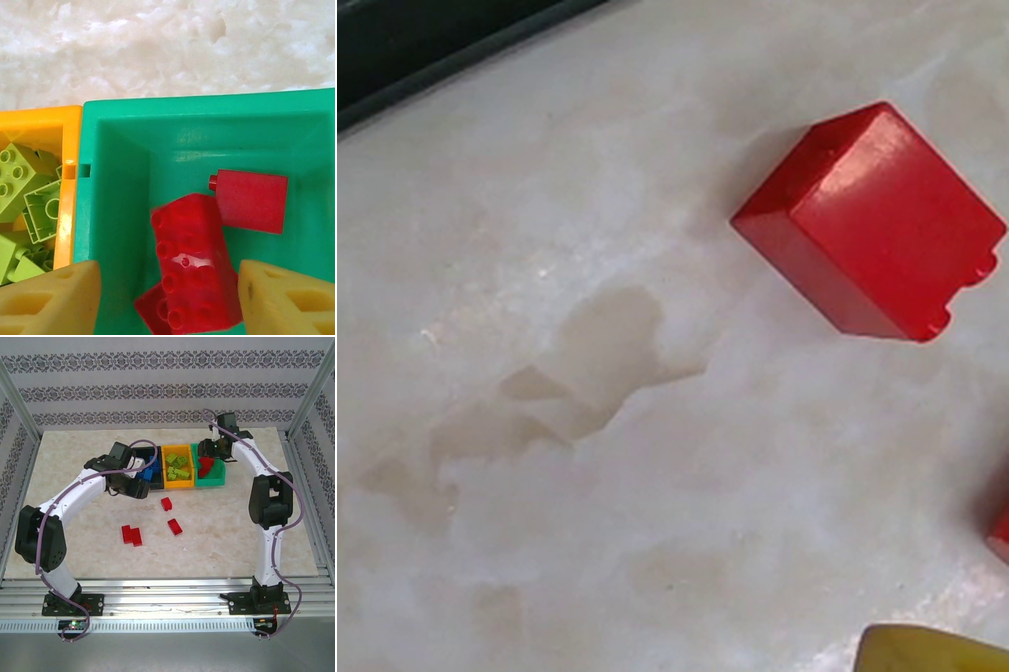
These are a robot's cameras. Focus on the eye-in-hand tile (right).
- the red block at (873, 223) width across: 46 millimetres
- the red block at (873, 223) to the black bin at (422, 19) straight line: 97 millimetres
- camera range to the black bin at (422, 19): 178 millimetres
